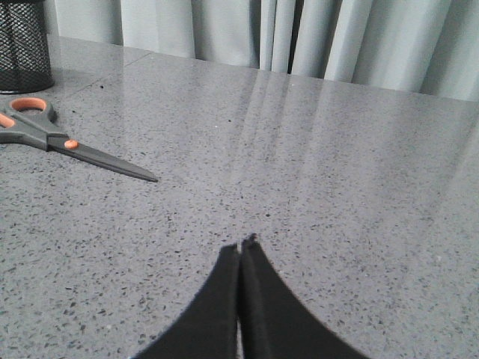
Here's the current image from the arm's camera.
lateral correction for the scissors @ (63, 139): left
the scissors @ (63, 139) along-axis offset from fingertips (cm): 20.2
